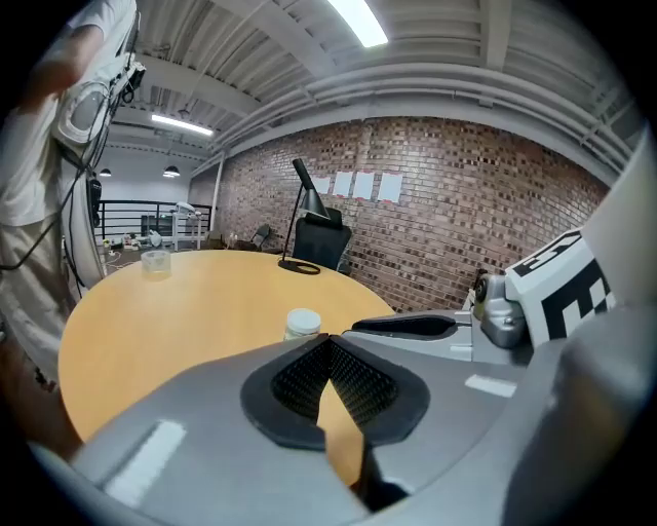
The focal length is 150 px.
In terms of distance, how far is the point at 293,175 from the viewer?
2.14 metres

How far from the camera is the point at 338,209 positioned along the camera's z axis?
5.840ft

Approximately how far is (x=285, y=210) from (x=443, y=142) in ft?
7.13

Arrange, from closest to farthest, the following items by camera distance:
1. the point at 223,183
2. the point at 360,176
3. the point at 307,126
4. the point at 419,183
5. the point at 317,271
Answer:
the point at 317,271 < the point at 419,183 < the point at 360,176 < the point at 307,126 < the point at 223,183

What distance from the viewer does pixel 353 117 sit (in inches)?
60.95

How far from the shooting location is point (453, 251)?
1192mm

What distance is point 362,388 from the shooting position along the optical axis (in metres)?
0.07

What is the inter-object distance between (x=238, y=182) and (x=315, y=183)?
7.578 ft

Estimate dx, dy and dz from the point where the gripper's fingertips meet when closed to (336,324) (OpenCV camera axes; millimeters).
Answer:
(12, 111, 277)

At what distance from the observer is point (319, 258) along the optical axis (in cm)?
137.9

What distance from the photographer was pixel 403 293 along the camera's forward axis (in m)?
1.46

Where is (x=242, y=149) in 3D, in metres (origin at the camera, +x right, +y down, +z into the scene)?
(-2.026, -2.643, 2.916)

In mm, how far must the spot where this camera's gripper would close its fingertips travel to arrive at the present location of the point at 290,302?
360

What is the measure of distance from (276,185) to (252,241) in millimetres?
1076

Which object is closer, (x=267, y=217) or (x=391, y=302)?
(x=391, y=302)

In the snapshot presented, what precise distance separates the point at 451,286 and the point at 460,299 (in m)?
0.16

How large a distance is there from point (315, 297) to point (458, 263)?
4.599 feet

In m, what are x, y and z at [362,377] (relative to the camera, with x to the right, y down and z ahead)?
(0.019, 0.064, 0.073)

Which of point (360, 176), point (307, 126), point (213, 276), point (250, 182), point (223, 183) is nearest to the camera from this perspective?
point (213, 276)

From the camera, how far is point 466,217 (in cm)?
110.0

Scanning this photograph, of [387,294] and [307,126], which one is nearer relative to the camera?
[387,294]

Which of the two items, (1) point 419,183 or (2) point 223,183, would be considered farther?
(2) point 223,183

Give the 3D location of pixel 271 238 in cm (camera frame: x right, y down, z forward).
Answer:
(-95.0, -37.2, 247.5)

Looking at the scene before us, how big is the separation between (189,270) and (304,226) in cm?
106.0

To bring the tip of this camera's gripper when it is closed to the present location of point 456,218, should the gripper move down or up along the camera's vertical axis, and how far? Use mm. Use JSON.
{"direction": "up", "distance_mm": 445}

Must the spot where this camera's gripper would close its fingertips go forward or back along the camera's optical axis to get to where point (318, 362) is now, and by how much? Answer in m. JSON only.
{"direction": "back", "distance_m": 0.018}

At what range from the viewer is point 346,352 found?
86 millimetres
